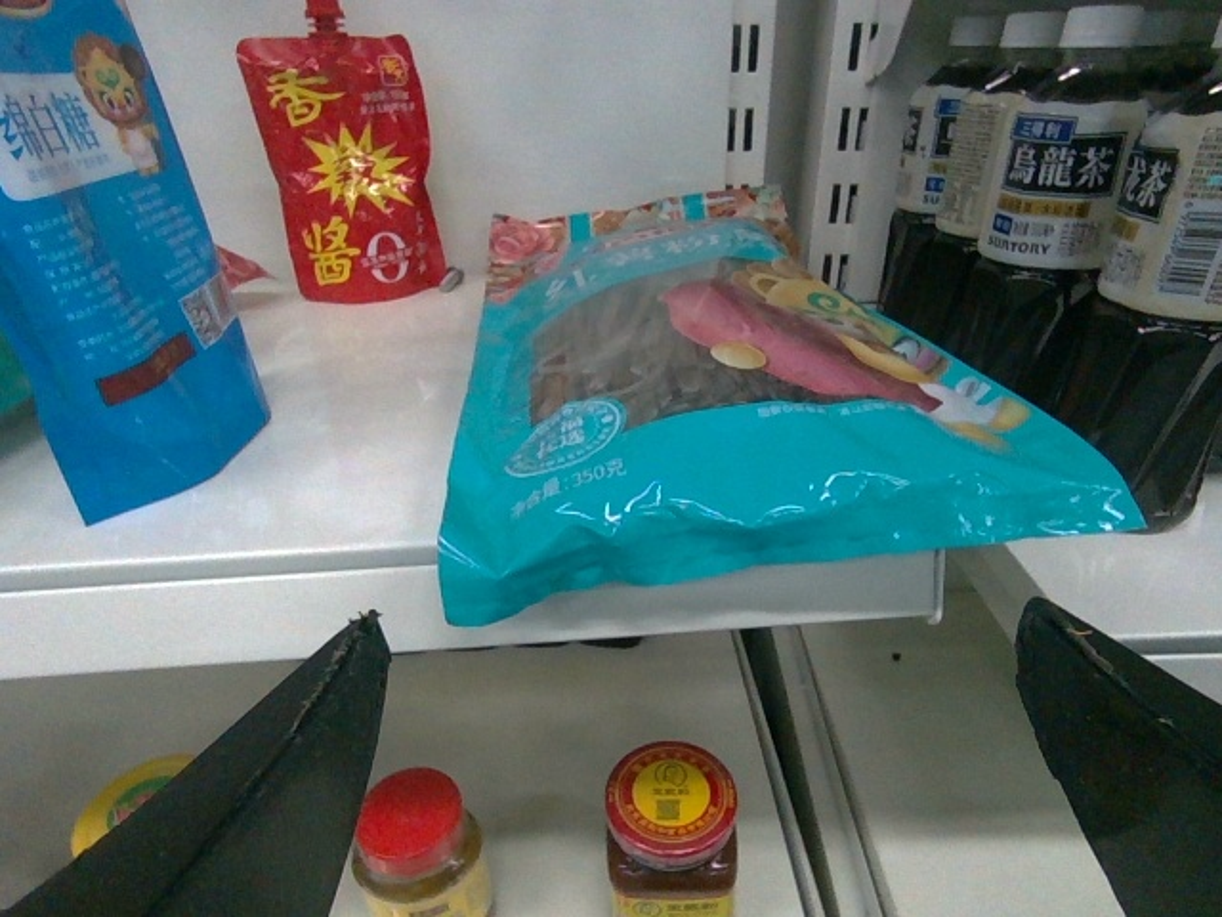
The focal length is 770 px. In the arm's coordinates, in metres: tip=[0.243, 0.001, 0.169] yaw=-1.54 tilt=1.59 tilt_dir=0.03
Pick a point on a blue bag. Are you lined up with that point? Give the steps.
Blue bag: at (117, 268)
Spot straight below the gripper: below the image
Error right in the image ≈ -0.178 m
Error up in the image ≈ 0.184 m
Image right, in the arm's axes = (cos(yaw), sin(yaw)) = (cos(-1.54), sin(-1.54)) = (0.031, -1.000)
Image up, in the arm's axes = (-sin(yaw), cos(yaw)) = (1.000, 0.031)
Move = error right * image right + error up * image up = -0.178 * (0.031, -1.000) + 0.184 * (1.000, 0.031) = (0.178, 0.184) m
Target = tip + move = (0.243, 0.001) + (0.178, 0.184) = (0.421, 0.185) m
Distance to move = sqrt(0.178^2 + 0.184^2) = 0.256 m
Lined up (within 0.02 m)? 0.256 >= 0.02, so no
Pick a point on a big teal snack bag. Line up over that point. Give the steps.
Big teal snack bag: at (745, 421)
Spot straight below the gripper: below the image
Error right in the image ≈ 0.029 m
Error up in the image ≈ 0.140 m
Image right, in the arm's axes = (cos(yaw), sin(yaw)) = (cos(-1.54), sin(-1.54)) = (0.031, -1.000)
Image up, in the arm's axes = (-sin(yaw), cos(yaw)) = (1.000, 0.031)
Move = error right * image right + error up * image up = 0.029 * (0.031, -1.000) + 0.140 * (1.000, 0.031) = (0.141, -0.025) m
Target = tip + move = (0.243, 0.001) + (0.141, -0.025) = (0.384, -0.024) m
Distance to move = sqrt(0.141^2 + (-0.025)^2) = 0.143 m
Already lined up (within 0.02 m)? 0.143 >= 0.02, so no
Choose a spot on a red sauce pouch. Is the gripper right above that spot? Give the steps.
Red sauce pouch: at (342, 163)
Spot straight below the gripper: below the image
Error right in the image ≈ -0.173 m
Error up in the image ≈ 0.414 m
Image right, in the arm's axes = (cos(yaw), sin(yaw)) = (cos(-1.54), sin(-1.54)) = (0.031, -1.000)
Image up, in the arm's axes = (-sin(yaw), cos(yaw)) = (1.000, 0.031)
Move = error right * image right + error up * image up = -0.173 * (0.031, -1.000) + 0.414 * (1.000, 0.031) = (0.409, 0.186) m
Target = tip + move = (0.243, 0.001) + (0.409, 0.186) = (0.652, 0.187) m
Distance to move = sqrt(0.409^2 + 0.186^2) = 0.449 m
Lined up (within 0.02 m)? 0.449 >= 0.02, so no
